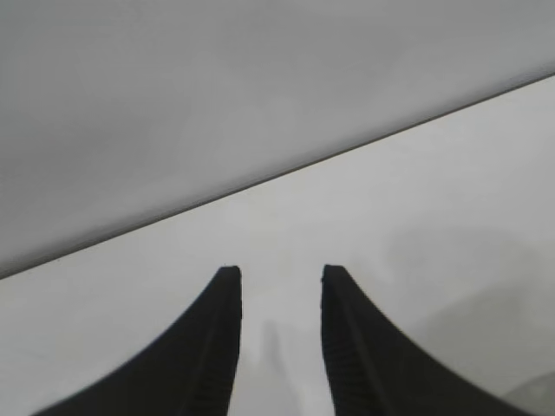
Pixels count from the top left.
> When you look at this photo, can you tell me which of the two, the surface at column 500, row 290 or the surface at column 271, row 23, is positioned farther away from the camera that took it?
The surface at column 500, row 290.
> Tell me the distance from the viewpoint to the surface at column 75, row 302.
About 26.5 cm from the camera.
> What is the Euclidean distance between the surface at column 271, row 23 and the surface at column 15, row 80?
Roughly 12.0 cm.
